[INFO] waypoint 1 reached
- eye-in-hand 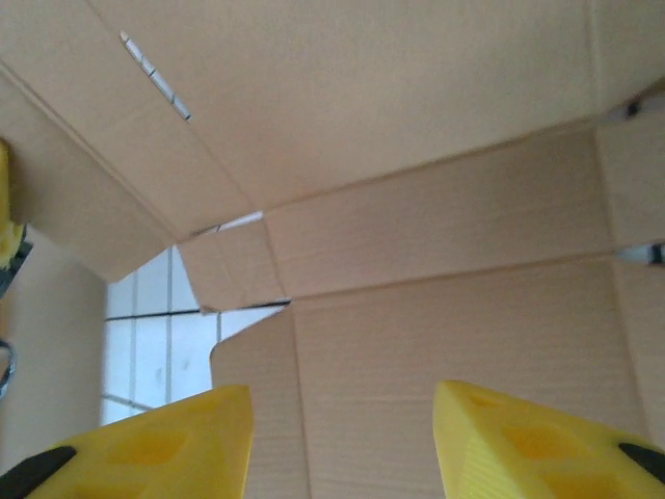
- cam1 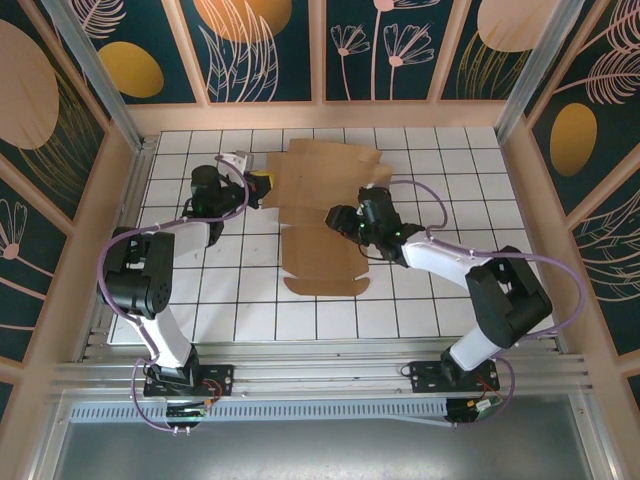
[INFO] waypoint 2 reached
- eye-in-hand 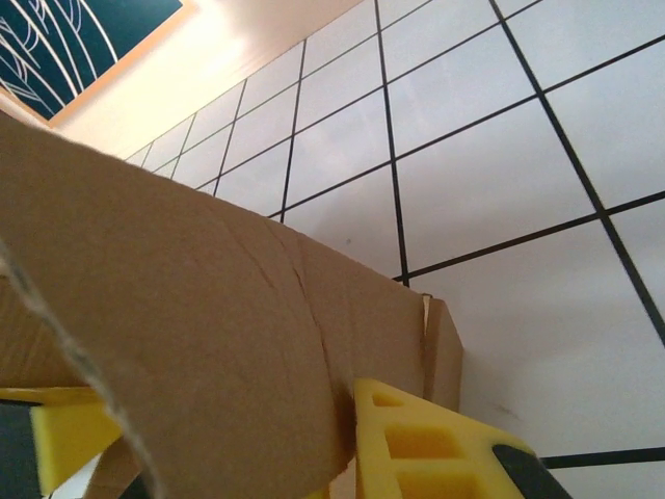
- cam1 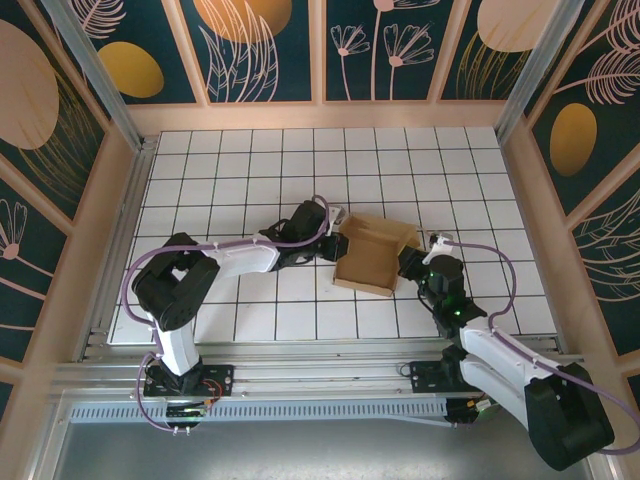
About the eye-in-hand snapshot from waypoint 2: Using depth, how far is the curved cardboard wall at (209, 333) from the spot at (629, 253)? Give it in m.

0.185

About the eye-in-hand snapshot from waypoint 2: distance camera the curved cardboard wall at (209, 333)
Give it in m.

0.056

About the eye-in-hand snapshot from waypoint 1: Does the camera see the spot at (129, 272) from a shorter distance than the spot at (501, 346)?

Nope

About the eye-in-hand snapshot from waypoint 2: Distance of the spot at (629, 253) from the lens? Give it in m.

0.173

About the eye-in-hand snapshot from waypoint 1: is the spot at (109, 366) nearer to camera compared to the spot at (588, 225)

Nope

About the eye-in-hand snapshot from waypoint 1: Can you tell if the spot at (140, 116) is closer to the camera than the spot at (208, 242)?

Yep

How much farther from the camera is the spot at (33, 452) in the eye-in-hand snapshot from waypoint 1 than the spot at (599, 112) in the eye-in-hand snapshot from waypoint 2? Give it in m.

0.339

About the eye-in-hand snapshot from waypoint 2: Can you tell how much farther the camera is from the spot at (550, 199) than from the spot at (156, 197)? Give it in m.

0.148

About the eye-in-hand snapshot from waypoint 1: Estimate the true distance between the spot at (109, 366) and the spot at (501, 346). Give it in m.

0.531

